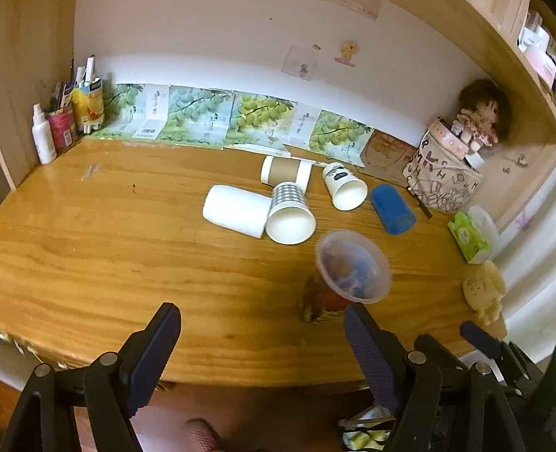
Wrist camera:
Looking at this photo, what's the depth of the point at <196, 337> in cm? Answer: about 25.9 cm
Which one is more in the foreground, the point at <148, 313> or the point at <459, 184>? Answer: the point at <148, 313>
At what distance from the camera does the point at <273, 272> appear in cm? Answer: about 35.0 cm
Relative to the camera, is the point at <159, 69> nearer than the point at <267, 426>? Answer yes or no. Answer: yes
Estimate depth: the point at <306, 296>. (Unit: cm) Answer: about 30.3 cm
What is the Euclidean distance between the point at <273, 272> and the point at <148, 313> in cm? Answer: about 17.6 cm
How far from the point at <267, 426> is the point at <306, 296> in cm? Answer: about 80.0 cm
